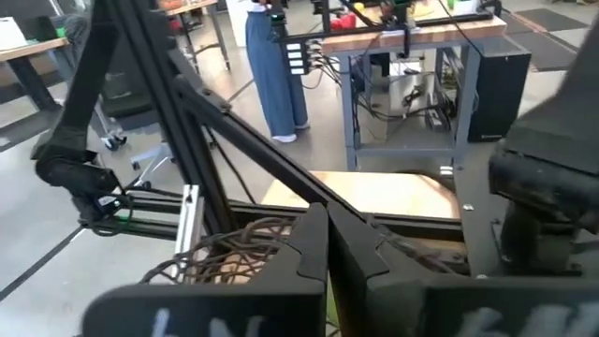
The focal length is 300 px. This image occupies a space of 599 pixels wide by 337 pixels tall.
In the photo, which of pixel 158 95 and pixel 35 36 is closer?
pixel 158 95

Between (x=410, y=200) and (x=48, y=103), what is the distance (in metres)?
3.116

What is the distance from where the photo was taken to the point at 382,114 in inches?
80.12

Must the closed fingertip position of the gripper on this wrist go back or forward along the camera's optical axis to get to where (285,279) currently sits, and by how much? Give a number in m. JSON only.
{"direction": "back", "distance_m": 0.052}

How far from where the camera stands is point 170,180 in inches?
89.69

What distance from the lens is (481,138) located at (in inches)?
79.96

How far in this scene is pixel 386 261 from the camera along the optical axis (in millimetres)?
63

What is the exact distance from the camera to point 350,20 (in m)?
1.587

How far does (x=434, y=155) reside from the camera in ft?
5.413

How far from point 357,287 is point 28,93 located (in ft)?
10.642

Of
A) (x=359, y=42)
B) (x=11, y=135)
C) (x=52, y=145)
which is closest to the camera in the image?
(x=52, y=145)

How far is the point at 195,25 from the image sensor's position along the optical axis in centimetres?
455.4

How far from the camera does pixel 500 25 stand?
125.3 cm

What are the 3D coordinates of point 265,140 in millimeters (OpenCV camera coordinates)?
(-38, -29, 328)

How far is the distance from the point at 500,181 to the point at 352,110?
1.422 m

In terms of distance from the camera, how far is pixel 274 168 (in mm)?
328

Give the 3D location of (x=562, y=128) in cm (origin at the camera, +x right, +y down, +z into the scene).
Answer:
(20.4, -3.0, 22.9)

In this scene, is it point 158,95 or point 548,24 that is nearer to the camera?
point 158,95

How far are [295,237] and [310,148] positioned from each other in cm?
224.2

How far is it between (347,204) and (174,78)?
0.731ft

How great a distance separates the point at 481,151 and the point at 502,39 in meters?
0.810

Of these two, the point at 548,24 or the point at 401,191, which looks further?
the point at 548,24

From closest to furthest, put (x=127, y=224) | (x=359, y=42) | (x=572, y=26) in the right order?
(x=127, y=224) → (x=359, y=42) → (x=572, y=26)

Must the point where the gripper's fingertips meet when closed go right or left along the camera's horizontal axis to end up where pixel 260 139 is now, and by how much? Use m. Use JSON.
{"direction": "left", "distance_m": 0.053}

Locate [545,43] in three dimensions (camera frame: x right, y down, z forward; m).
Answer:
(2.764, -1.403, 3.340)

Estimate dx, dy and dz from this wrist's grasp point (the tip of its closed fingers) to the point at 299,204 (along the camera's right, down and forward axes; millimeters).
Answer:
(-12, 37, 345)

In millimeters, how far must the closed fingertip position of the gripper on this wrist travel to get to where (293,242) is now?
38
